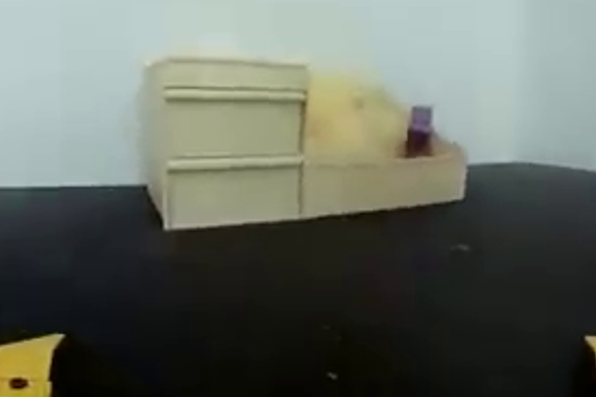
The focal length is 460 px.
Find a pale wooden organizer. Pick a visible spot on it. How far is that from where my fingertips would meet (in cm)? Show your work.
Where the fingertips would meet: pixel (302, 317), depth ≈ 12.4 cm
Pale wooden organizer: pixel (224, 124), depth ≈ 39.4 cm
Forward = object depth − fingertip depth = 39.4 − 12.4 = 27.0 cm
Right of the fingertips ≈ -7.3 cm
Down from the fingertips ≈ -6.4 cm
Total distance = √(forward² + right² + down²) = √(27.0² + (-7.3)² + (-6.4)²) = 28.7 cm
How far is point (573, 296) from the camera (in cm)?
24.8
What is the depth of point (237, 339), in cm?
21.1
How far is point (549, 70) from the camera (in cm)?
82.6
